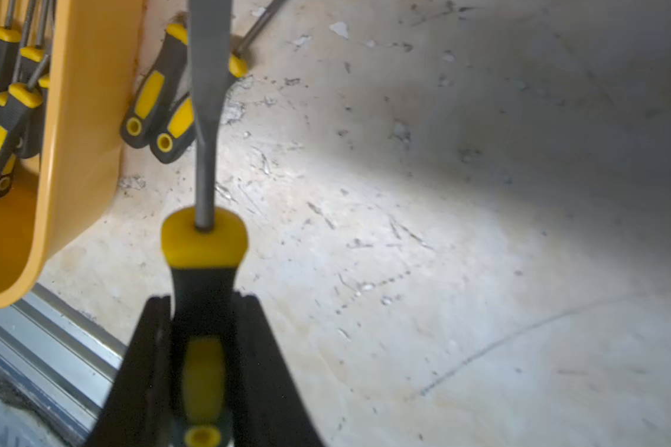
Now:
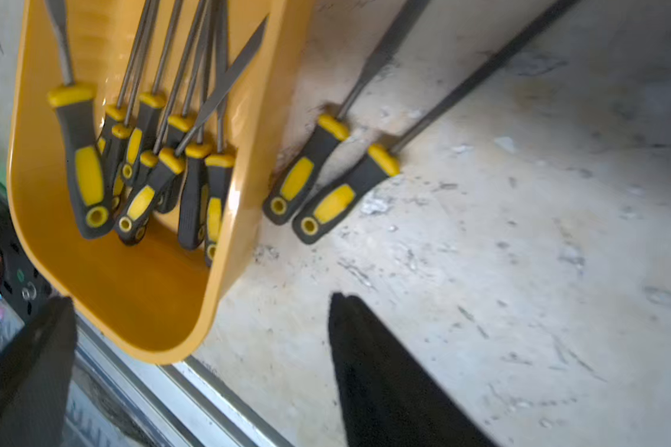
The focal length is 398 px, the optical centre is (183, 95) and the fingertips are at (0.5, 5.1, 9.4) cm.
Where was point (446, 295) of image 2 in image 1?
[297, 193]
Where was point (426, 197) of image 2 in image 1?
[274, 96]
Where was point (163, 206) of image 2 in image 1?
[24, 149]
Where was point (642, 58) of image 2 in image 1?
out of view
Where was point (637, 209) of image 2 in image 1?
[449, 75]
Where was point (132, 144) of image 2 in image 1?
out of view
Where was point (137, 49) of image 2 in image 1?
out of view
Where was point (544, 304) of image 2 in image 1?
[379, 185]
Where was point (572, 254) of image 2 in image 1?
[400, 130]
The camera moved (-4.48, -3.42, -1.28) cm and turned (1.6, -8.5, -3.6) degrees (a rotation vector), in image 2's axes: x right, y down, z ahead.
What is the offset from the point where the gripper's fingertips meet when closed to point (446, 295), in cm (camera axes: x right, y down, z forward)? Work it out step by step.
Match in image 1: (297, 193)
Lens distortion: small
Corrected for the turn = (297, 193) rotated by (-1.6, 8.5, 3.6) degrees = (358, 220)
Disparity in x = 358 − 446 = -88 px
Pixels from centre = 358 − 183 = 175 px
Depth = (focal length × move right − pixels from centre × move ahead) / disparity = (398 × (-4.48) − 175 × (-1.28)) / (-88) = (-1783.04 − (-224)) / (-88) = -1559.04 / (-88) = 17.7 cm
Right of the camera ≈ 11.7 cm
Down from the camera ≈ 8.3 cm
Offset = (right, down, depth) − fingertips = (11.7, 8.3, 17.7) − (0.5, 5.1, 9.4) = (11.2, 3.2, 8.3) cm
Between the fingers? no
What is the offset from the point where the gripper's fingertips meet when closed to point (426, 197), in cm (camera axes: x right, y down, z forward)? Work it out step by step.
Match in image 1: (274, 96)
Lens distortion: small
Corrected for the turn = (274, 96) rotated by (-1.6, 8.5, 3.6) degrees = (338, 115)
Disparity in x = 338 − 426 = -88 px
Pixels from centre = 338 − 183 = 155 px
Depth = (focal length × move right − pixels from centre × move ahead) / disparity = (398 × (-4.48) − 155 × (-1.28)) / (-88) = (-1783.04 − (-198.4)) / (-88) = -1584.64 / (-88) = 18.0 cm
Right of the camera ≈ 11.0 cm
Down from the camera ≈ 4.3 cm
Offset = (right, down, depth) − fingertips = (11.0, 4.3, 18.0) − (0.5, 5.1, 9.4) = (10.5, -0.8, 8.6) cm
Between the fingers? no
